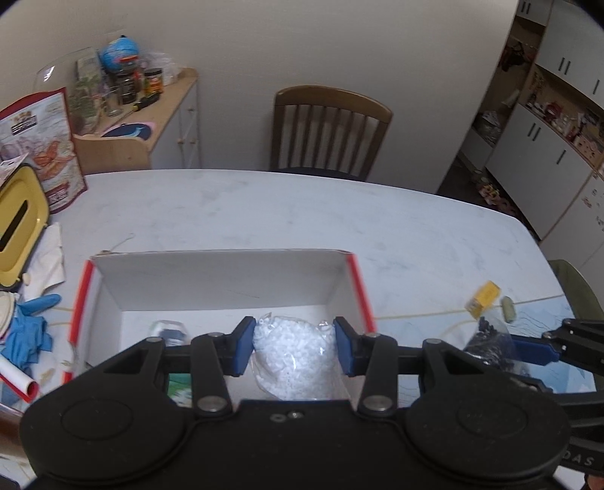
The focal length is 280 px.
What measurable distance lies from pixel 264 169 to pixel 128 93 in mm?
714

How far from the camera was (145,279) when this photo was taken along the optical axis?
0.883ft

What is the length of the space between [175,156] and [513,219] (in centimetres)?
98.6

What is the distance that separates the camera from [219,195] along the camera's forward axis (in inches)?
18.51

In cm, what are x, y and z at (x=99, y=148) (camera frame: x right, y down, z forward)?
(-39.5, -21.9, 43.2)

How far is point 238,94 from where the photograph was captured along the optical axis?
937 millimetres

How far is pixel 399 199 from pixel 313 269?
34.0cm

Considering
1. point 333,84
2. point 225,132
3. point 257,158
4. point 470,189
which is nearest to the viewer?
point 333,84

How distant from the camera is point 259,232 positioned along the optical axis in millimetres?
430

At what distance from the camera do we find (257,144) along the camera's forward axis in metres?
1.131

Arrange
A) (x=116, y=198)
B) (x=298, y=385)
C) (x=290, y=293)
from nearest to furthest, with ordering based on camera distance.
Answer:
1. (x=298, y=385)
2. (x=290, y=293)
3. (x=116, y=198)

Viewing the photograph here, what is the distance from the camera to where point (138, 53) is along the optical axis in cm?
65.3

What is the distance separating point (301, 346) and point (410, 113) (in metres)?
1.253

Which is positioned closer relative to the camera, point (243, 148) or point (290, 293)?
point (290, 293)

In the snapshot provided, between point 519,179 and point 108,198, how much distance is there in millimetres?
2721

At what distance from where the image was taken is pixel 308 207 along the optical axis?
0.483 m

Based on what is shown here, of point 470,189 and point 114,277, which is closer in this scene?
point 114,277

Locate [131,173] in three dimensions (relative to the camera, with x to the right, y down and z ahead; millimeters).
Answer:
(-329, -168, 476)

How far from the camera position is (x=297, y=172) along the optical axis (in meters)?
1.095

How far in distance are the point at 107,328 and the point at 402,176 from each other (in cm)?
141.0

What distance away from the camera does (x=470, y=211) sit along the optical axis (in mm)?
584

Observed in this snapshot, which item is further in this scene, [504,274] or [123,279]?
[504,274]

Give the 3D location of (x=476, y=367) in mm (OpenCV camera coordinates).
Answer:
(56, 35, 70)
